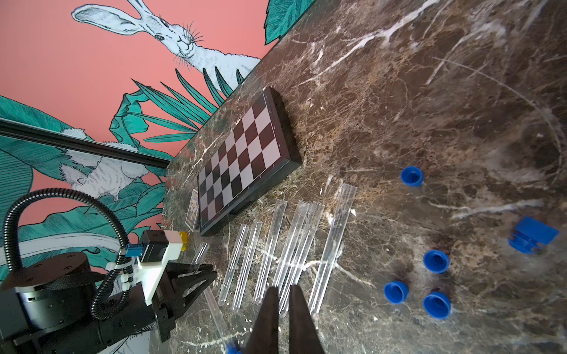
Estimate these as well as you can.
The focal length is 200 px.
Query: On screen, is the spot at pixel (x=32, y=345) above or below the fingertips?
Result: Below
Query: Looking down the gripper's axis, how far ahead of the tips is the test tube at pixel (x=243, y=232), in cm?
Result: 22.3cm
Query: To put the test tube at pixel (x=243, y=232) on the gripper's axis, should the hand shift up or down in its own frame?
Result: Down
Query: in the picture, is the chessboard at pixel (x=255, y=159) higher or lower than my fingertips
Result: Higher
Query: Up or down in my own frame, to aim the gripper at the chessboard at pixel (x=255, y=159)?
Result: Down
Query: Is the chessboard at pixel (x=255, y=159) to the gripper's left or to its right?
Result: Left
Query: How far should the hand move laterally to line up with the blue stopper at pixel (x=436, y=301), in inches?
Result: Right: 4.7in
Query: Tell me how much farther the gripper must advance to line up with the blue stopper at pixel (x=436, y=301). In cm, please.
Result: 3.8cm
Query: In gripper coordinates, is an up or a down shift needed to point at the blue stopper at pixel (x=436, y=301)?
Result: Down
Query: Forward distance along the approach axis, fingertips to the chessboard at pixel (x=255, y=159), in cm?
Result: 24.4cm
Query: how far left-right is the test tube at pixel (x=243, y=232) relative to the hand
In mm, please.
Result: Left: 71mm
